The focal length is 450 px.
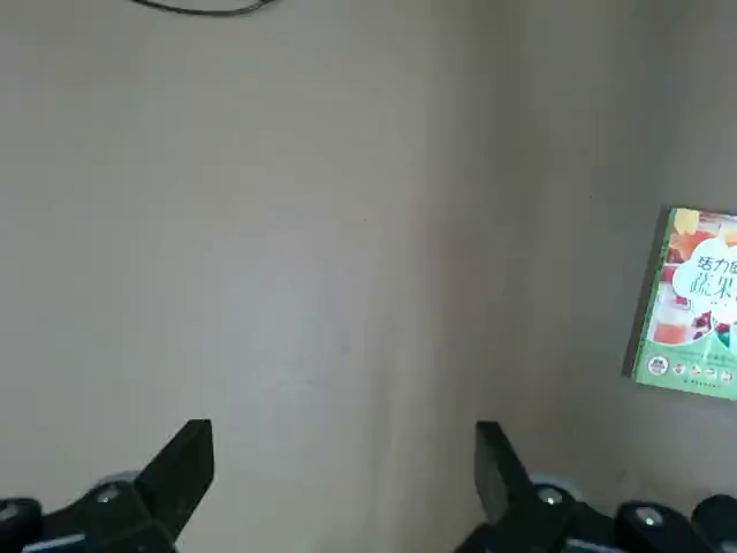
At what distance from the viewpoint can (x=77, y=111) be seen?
1.921 ft

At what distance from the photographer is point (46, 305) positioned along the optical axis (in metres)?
0.618

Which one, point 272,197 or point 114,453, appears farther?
point 114,453

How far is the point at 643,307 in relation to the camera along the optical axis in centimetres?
60.6

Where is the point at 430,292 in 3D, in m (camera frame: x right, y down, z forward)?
(0.081, 0.012, 0.608)

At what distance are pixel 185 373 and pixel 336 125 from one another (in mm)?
401

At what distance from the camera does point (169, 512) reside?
4.44 inches

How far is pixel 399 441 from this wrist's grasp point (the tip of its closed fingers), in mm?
512

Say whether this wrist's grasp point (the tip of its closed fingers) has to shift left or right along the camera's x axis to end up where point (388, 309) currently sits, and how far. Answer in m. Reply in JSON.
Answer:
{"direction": "right", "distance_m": 0.033}

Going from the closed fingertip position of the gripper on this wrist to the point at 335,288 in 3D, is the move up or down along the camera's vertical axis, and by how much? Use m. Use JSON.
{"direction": "up", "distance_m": 0.043}

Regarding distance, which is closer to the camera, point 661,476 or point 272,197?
point 272,197

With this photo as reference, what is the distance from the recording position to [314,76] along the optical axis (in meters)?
0.577

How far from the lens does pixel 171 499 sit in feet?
0.370

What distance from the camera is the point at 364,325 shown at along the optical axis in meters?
0.615

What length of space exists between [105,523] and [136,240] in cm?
59.3

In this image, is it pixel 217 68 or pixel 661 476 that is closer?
pixel 217 68

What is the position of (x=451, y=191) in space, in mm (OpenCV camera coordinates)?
(108, -120, 591)

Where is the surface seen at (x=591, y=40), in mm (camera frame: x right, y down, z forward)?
(283, -310, 566)

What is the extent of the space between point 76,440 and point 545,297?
697 mm

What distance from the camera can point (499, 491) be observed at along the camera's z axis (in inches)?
4.35

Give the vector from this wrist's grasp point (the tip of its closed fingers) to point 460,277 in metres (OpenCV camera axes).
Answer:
(0.129, -0.058, 0.449)

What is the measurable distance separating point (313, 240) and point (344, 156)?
0.388ft

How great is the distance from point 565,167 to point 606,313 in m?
0.206

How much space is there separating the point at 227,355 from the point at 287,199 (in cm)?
23.1

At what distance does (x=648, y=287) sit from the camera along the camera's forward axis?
602mm
